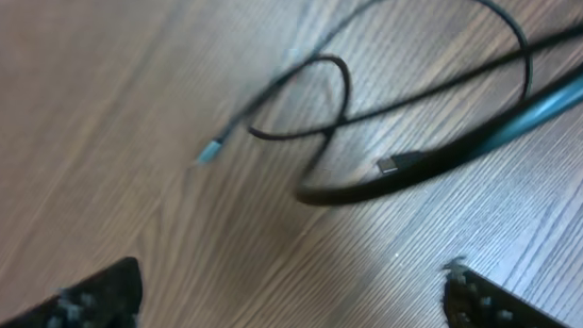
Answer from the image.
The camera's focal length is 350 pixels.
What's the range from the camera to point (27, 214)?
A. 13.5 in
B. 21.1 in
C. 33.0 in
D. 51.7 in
A
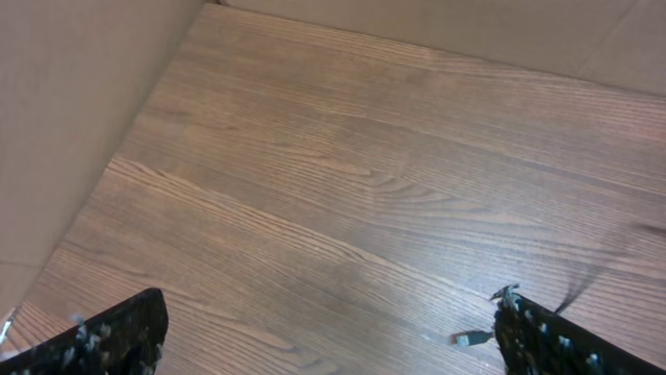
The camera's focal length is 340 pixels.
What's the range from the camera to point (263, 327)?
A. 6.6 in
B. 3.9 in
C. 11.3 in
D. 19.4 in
D
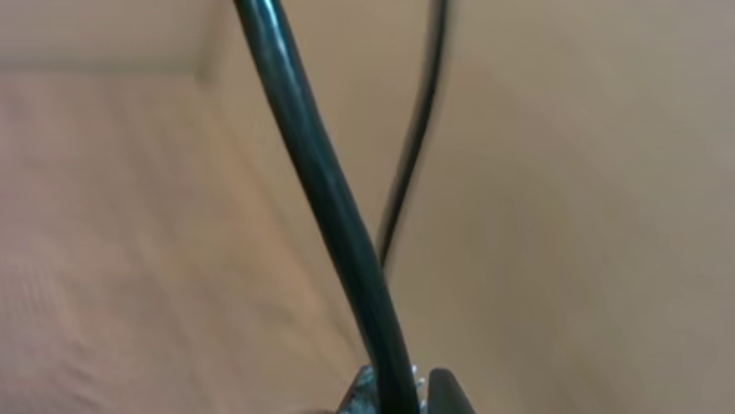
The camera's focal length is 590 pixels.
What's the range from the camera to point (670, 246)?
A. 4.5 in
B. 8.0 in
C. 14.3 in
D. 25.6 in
C
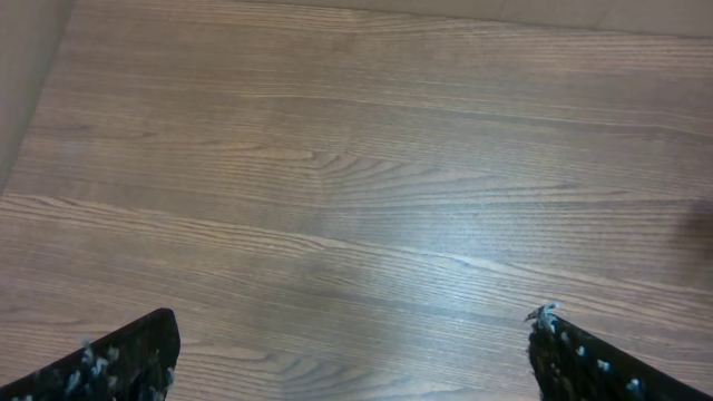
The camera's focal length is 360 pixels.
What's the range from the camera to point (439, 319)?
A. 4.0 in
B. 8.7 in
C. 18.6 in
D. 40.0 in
C
